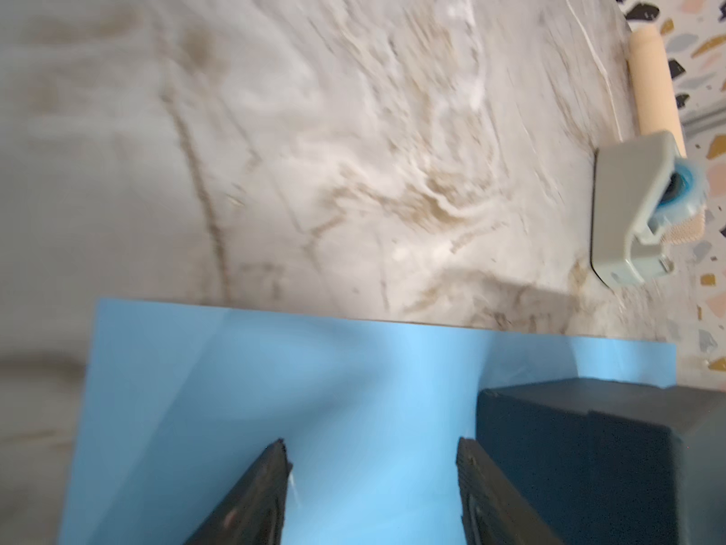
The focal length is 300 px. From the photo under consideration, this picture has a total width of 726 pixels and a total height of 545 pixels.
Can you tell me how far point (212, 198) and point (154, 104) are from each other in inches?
1.05

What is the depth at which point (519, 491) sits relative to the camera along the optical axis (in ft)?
0.41

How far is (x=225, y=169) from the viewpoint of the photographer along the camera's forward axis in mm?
96

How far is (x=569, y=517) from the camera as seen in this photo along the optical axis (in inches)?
4.23

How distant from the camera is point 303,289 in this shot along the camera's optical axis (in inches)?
4.18

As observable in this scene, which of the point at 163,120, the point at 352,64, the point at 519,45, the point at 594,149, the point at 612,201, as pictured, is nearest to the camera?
the point at 163,120

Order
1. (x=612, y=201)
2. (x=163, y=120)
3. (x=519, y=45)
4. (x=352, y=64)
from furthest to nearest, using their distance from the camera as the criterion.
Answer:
(x=612, y=201), (x=519, y=45), (x=352, y=64), (x=163, y=120)

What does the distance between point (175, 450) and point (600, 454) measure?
137 mm

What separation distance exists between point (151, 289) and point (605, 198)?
325 mm

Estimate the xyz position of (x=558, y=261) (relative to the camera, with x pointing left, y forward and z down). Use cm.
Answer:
(-14.3, 22.0, -0.7)

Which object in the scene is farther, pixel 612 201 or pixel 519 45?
pixel 612 201

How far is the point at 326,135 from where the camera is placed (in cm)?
11.8

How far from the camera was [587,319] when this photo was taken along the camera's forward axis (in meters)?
0.24

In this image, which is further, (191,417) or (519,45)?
(519,45)

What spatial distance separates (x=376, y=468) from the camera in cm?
11.4

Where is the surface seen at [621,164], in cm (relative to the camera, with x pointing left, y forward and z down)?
(-22.3, 26.2, -8.7)

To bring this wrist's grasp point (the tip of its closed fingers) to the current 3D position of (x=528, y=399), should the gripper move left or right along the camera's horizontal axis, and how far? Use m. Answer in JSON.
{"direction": "right", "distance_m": 0.073}

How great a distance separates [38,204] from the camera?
7.2 cm

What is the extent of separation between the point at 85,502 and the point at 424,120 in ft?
0.57

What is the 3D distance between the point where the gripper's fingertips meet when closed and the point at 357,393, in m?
0.03

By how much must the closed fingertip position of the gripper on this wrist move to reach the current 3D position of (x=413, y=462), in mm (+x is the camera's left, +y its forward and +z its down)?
(-20, 33, 19)

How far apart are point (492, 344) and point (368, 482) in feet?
0.31

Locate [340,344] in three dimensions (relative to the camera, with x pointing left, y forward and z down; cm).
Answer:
(0.8, 11.1, 2.5)

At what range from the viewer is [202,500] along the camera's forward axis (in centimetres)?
8.2

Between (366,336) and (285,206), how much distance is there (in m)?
0.05

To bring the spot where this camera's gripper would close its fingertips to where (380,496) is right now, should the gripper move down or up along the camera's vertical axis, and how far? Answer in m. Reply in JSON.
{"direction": "down", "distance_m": 0.026}

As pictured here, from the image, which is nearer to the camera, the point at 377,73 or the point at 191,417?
the point at 191,417
